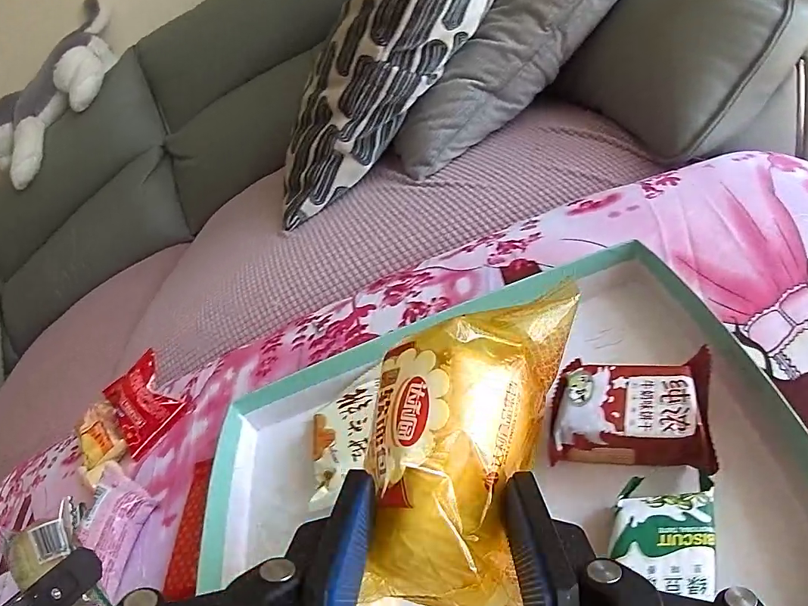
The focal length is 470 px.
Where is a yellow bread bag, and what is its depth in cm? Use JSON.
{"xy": [472, 455], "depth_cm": 11.4}
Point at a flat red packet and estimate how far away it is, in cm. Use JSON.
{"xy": [188, 527], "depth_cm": 26.4}
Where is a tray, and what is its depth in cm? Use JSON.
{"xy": [769, 488], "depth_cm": 15.9}
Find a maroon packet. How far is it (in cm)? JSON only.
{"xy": [635, 421], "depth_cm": 18.6}
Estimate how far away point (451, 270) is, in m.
0.352
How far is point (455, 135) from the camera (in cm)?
45.0
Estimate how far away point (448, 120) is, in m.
0.443
